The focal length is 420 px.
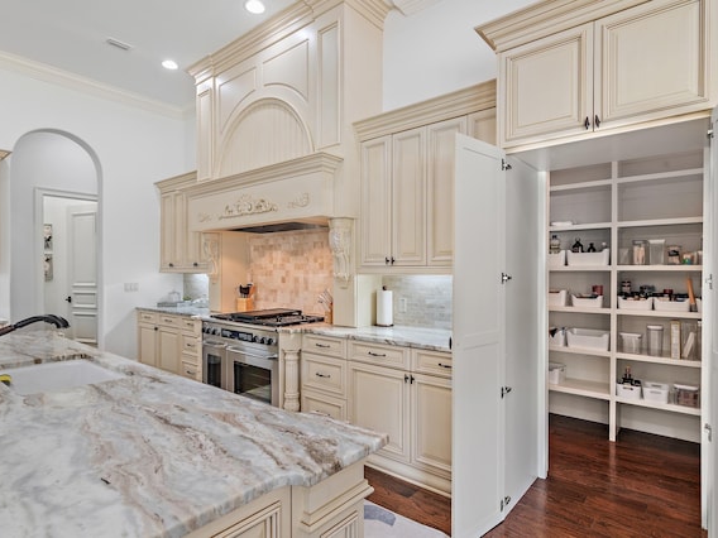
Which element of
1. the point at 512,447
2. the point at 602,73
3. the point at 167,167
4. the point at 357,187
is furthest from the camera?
the point at 167,167

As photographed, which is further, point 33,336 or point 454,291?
point 33,336

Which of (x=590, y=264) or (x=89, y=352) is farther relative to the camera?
(x=590, y=264)

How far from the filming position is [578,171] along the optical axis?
12.8 feet

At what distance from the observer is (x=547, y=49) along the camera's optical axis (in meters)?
2.19

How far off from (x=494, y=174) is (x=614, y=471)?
228 centimetres

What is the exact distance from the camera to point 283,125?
3.83m

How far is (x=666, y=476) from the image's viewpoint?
112 inches

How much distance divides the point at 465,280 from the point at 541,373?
1.20 metres

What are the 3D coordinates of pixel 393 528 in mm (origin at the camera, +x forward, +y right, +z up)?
(2277, 189, -1406)

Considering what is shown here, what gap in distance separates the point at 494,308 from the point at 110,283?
4.70 metres

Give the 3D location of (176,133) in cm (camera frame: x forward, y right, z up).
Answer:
(575, -248, 184)

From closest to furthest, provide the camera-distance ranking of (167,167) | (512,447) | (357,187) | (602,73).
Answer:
(602,73) → (512,447) → (357,187) → (167,167)

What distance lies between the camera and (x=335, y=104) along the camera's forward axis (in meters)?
3.36

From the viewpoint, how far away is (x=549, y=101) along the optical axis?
219 cm

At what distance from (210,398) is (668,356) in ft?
11.4

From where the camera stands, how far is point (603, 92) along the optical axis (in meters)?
2.03

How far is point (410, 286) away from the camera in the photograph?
3.49 metres

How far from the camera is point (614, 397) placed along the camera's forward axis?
3479 mm

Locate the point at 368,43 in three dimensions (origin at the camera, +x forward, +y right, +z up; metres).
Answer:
(3.52, 0.08, 1.88)

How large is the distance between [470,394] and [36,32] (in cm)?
492

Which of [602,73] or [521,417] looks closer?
[602,73]

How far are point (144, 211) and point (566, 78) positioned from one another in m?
5.07
